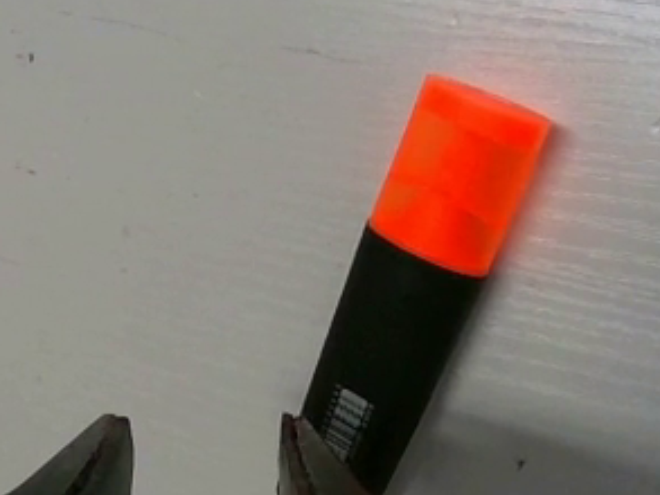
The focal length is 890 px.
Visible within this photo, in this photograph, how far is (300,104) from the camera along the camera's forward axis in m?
0.204

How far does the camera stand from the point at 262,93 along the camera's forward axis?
0.684 feet

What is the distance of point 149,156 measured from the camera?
226mm

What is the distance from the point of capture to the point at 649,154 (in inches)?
6.81

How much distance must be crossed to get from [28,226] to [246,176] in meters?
0.076

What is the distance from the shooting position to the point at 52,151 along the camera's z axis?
24.1cm

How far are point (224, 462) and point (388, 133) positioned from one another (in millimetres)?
96

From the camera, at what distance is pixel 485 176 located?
174 mm

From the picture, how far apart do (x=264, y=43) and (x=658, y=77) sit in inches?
3.32

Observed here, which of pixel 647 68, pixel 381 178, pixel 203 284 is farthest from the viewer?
pixel 203 284

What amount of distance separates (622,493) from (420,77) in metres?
0.096

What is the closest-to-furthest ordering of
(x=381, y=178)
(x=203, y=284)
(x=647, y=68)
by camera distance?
(x=647, y=68) → (x=381, y=178) → (x=203, y=284)

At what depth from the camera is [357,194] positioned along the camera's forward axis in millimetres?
201

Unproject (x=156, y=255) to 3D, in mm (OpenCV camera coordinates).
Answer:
(-46, 2, 229)

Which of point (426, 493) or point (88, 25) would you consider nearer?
point (426, 493)

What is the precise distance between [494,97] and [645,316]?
0.170 feet

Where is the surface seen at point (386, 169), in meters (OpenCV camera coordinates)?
(0.012, -0.017, 0.197)

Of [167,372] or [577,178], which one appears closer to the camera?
[577,178]

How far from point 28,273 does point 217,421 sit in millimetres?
74

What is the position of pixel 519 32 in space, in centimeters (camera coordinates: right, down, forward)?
(3.6, -4.1, 18.1)

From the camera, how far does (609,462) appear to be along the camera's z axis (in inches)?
7.21

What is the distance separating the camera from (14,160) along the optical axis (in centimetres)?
24.8
